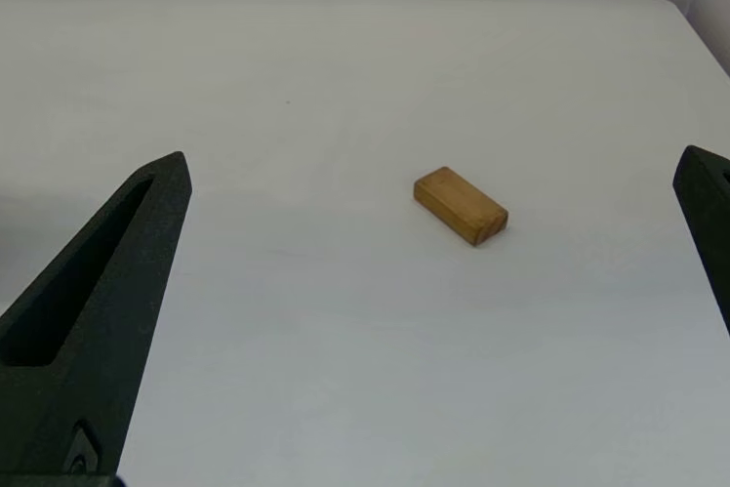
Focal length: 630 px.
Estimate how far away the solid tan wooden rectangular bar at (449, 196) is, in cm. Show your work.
Real size ≈ 6.1 cm
Edge pixels: (424, 176), (496, 233)
Size in the image = √((496 − 424)² + (233 − 176)²) = 92 px
Distance from the camera = focal length × real size ÷ size in the image = 630 × 6.1 ÷ 92 = 41.8 cm
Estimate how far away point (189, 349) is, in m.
0.328
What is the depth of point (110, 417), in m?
0.084
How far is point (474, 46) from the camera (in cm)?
59.8
